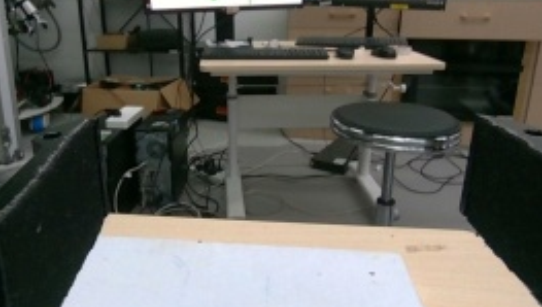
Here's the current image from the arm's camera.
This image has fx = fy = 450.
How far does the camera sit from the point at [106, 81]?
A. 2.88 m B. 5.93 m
A

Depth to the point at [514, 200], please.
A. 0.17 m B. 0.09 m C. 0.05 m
B

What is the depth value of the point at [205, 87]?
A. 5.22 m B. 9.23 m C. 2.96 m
C

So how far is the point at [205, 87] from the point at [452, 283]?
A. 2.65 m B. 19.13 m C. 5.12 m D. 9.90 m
A

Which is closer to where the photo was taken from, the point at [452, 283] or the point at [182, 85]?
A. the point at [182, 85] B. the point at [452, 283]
B

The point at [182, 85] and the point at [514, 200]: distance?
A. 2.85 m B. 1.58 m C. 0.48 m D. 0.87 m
A

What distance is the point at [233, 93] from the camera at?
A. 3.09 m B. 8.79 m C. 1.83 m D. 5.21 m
C

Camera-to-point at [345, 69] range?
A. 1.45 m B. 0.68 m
A

